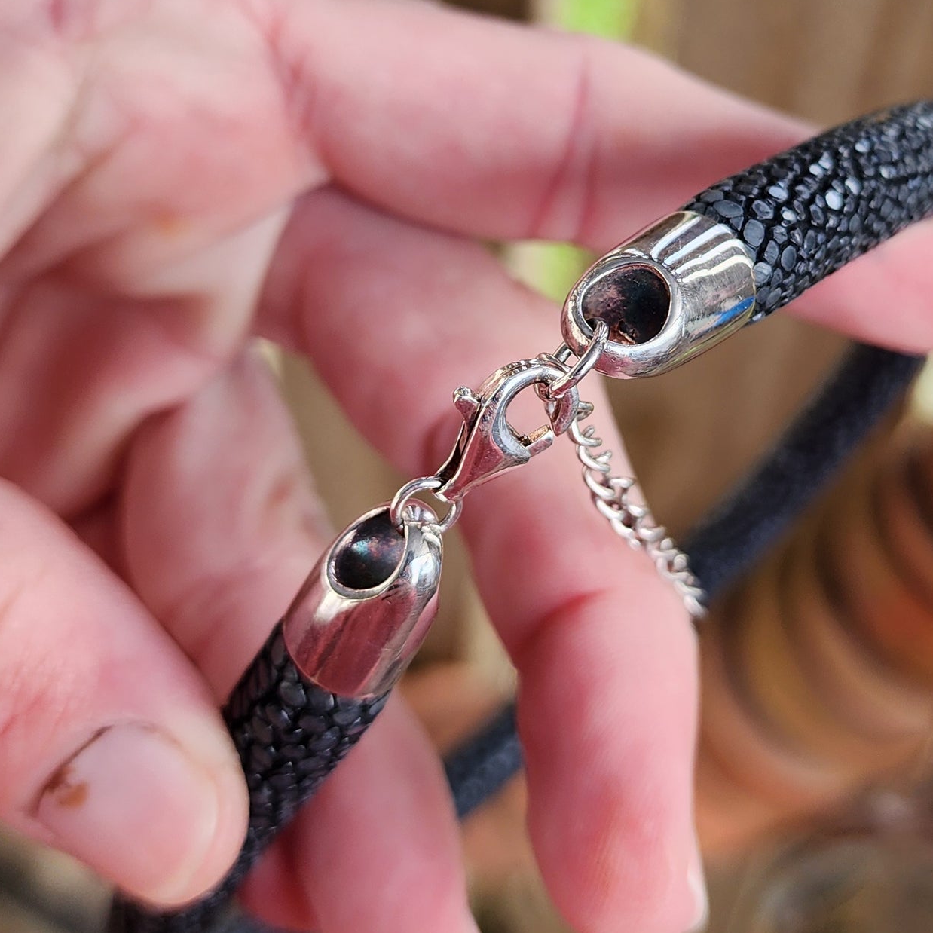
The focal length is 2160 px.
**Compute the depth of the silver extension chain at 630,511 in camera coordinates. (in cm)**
13.8 centimetres

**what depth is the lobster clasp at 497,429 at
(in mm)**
124 millimetres

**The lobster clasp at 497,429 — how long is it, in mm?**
10 millimetres

